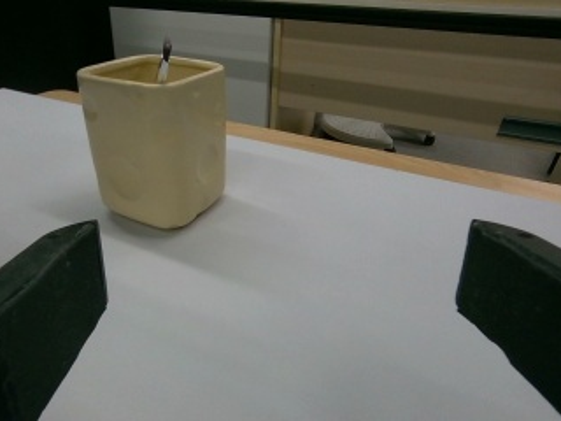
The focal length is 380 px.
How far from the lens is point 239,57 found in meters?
1.487

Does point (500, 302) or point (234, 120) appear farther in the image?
point (234, 120)

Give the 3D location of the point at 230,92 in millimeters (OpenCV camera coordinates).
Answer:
(-210, -494, 1578)

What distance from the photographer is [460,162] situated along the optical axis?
196.3cm

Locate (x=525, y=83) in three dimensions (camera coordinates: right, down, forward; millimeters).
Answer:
(735, -384, 1209)

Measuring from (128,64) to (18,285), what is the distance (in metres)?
0.262

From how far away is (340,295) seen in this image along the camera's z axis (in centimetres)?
23.7

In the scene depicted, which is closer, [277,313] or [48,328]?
[48,328]

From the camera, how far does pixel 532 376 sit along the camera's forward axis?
0.074m

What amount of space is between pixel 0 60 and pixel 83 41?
32.9 centimetres

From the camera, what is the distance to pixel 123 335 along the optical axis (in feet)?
0.650

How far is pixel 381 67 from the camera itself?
52.70 inches

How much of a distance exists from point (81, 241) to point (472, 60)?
139.5cm

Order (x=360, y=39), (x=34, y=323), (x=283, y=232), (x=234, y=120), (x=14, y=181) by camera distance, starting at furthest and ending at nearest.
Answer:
(x=234, y=120), (x=360, y=39), (x=14, y=181), (x=283, y=232), (x=34, y=323)

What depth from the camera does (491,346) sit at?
0.213m

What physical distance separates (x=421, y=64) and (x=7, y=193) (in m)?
1.286

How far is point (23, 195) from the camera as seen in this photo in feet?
1.016
